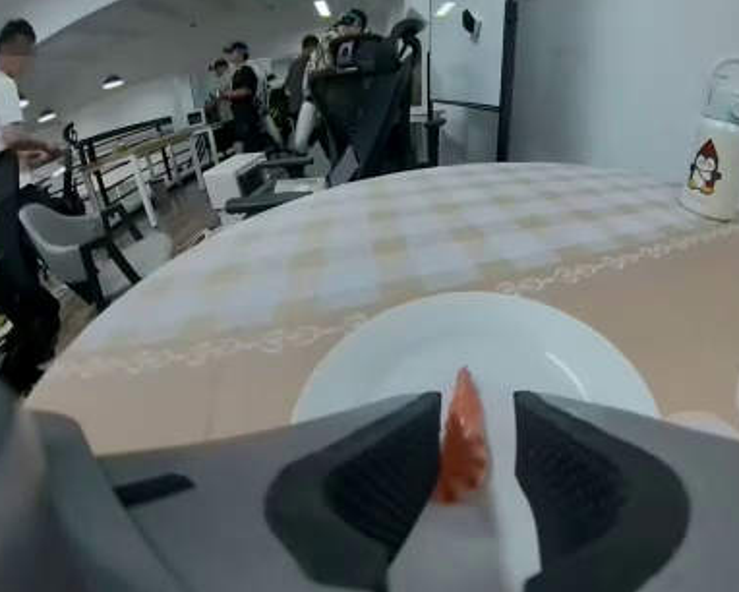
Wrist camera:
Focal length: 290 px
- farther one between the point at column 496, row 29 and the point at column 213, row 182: The point at column 213, row 182.
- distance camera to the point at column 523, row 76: 95.5cm.
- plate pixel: column 370, row 360
